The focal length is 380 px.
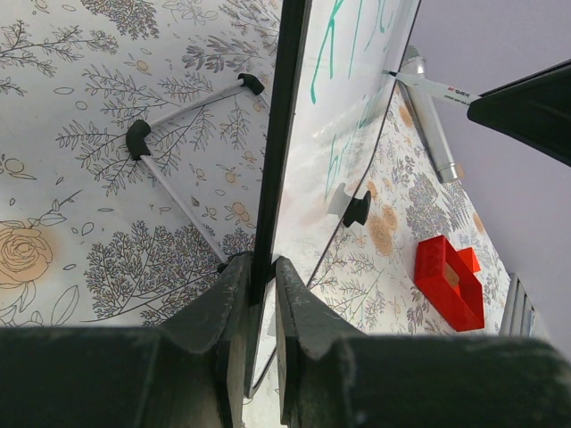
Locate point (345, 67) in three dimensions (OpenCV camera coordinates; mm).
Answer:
(22, -54, 143)

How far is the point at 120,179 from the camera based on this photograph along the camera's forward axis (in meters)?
0.213

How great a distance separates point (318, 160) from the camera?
0.151m

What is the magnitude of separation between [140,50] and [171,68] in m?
0.024

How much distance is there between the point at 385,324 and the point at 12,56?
0.343 metres

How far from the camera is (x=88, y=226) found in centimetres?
19.1

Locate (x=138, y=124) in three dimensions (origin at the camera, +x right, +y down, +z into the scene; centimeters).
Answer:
(-8.9, -5.4, 22.7)

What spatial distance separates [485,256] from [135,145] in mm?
612

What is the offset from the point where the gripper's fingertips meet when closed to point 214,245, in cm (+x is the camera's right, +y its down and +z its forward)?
(-3.5, 0.0, 9.2)

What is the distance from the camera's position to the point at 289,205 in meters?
0.131

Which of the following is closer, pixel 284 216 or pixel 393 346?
pixel 393 346

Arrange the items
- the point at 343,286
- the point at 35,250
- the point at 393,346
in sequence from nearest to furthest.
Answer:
the point at 393,346
the point at 35,250
the point at 343,286

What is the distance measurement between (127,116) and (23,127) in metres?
0.061

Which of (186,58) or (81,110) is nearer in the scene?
(81,110)

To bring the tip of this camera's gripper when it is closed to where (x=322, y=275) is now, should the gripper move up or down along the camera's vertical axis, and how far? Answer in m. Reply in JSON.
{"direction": "down", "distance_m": 0.031}

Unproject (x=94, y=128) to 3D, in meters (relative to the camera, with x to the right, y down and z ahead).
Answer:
(-0.109, -0.048, 0.212)

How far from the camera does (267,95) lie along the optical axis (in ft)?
1.155

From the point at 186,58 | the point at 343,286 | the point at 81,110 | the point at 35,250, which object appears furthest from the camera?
the point at 343,286

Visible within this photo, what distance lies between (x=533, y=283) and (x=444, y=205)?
29.7cm

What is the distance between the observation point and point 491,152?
2.281 ft

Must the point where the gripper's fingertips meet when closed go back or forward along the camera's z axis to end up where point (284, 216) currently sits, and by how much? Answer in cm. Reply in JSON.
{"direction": "back", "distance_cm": 2.0}

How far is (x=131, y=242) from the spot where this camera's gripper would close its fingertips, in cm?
9.3

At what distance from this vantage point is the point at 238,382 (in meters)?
0.099

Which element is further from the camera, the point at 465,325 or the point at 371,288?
the point at 465,325

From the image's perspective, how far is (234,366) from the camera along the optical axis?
83 mm

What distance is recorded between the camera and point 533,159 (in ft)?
2.189

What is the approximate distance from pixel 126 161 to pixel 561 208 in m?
0.720
